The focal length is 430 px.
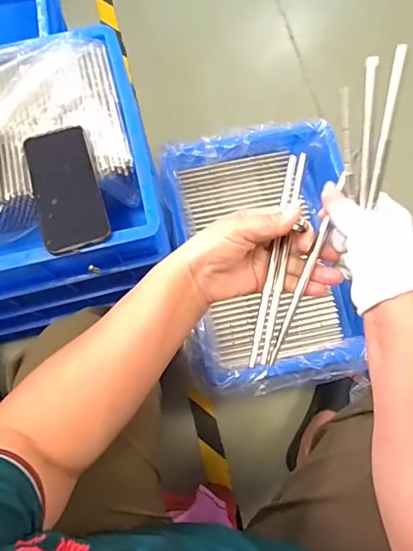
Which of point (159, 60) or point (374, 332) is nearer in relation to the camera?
point (374, 332)

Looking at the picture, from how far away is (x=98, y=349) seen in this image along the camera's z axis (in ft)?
1.18

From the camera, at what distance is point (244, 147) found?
29.78 inches

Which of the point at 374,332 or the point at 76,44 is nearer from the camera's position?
the point at 374,332

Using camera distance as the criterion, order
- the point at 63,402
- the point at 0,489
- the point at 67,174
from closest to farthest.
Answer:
the point at 0,489, the point at 63,402, the point at 67,174

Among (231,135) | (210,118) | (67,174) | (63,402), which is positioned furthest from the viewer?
(210,118)

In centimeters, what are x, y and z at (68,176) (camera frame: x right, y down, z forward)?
(-16.7, -12.0, 52.5)

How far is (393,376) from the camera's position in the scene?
1.178 feet

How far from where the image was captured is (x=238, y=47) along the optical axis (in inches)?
41.35

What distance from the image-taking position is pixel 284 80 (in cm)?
103.1

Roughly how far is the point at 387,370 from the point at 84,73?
0.50 m

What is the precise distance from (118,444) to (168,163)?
48.4 cm

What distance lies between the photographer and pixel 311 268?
405 mm

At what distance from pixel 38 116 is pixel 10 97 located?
41 mm

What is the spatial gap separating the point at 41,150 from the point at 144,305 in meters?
0.27

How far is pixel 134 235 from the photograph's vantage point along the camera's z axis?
1.658 ft

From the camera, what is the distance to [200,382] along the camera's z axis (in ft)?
2.20

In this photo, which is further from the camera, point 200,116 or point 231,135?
point 200,116

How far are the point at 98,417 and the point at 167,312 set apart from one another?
0.10 m

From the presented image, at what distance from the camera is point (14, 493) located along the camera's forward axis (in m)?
0.27

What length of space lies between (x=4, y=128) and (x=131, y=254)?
0.740ft

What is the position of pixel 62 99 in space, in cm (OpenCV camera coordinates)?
(-18.4, -22.5, 55.4)

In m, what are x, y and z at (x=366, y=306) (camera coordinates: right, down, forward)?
(0.142, 0.028, 0.384)
